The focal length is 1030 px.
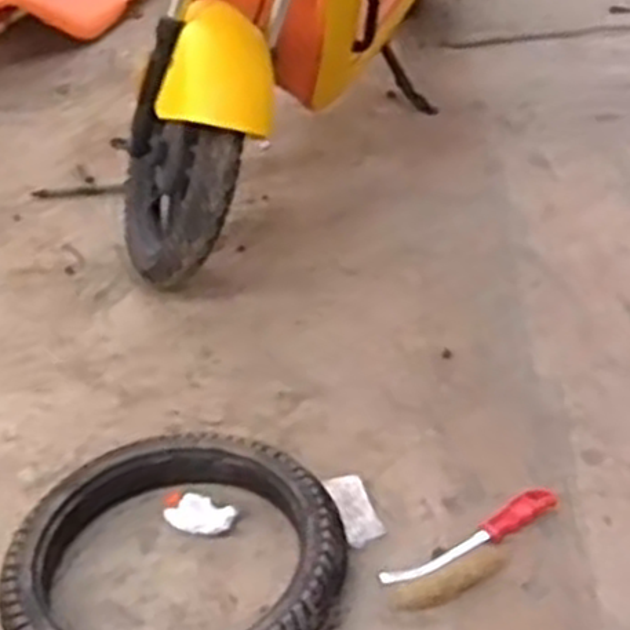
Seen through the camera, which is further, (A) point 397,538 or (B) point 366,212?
(B) point 366,212

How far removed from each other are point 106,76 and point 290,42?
2.467 feet

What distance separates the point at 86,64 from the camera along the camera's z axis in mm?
2218

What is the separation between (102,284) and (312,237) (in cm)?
32.9

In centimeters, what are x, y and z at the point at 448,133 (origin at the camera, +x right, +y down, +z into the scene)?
(23.9, -32.6, 186.4)

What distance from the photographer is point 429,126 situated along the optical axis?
188.4 cm

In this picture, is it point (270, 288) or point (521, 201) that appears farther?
point (521, 201)

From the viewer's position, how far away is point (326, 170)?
1775 millimetres

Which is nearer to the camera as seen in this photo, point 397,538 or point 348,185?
point 397,538

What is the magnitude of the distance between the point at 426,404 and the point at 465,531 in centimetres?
20.6

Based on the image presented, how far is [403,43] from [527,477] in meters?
1.234

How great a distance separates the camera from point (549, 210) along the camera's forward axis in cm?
168.3

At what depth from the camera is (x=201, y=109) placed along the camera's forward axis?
1334 millimetres

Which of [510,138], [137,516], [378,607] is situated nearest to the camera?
[378,607]

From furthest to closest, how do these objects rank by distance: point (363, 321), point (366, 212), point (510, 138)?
point (510, 138) > point (366, 212) > point (363, 321)

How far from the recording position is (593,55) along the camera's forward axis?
1.994 m

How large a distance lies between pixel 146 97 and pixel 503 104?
738 mm

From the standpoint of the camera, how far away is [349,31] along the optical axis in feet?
4.933

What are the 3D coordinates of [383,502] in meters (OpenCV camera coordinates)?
(0.078, 0.214, 1.171)

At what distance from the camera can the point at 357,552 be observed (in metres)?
1.113

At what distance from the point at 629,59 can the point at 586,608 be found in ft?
4.145

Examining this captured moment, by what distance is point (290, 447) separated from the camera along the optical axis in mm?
1238

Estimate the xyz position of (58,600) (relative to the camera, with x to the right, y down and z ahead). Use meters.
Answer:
(-0.273, 0.304, 1.079)
